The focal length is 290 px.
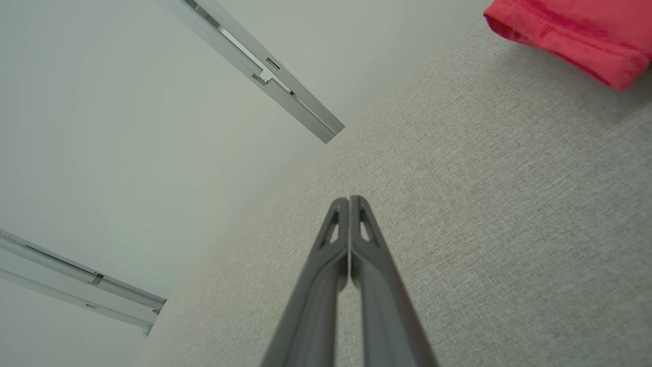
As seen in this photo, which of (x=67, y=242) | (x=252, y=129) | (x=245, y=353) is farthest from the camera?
(x=67, y=242)

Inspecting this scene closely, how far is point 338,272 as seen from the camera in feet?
0.252

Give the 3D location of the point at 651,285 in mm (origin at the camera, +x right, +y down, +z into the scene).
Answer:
(139, 44, 110)

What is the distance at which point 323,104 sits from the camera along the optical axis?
0.733m

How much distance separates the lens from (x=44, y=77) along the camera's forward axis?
0.682 metres

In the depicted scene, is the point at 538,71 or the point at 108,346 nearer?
the point at 538,71

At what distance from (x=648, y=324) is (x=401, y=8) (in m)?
0.664

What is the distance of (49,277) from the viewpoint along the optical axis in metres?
1.103

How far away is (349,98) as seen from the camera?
721 mm

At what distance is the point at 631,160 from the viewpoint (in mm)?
137

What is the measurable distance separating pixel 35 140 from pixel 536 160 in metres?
1.102

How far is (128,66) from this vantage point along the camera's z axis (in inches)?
26.46

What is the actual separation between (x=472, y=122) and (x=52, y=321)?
1.533m

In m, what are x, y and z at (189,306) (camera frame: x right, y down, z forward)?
(-0.224, 0.204, 0.483)

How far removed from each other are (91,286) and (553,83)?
4.941 feet

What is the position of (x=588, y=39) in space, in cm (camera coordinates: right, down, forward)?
(15.4, -8.5, 15.5)

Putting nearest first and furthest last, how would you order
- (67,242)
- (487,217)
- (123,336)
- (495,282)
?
(495,282), (487,217), (67,242), (123,336)

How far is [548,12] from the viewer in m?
0.178

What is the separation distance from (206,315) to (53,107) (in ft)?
2.352

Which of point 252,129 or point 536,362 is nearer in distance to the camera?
point 536,362

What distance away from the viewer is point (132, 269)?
3.587 ft

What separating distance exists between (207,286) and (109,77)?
571 millimetres

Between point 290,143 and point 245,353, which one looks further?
point 290,143
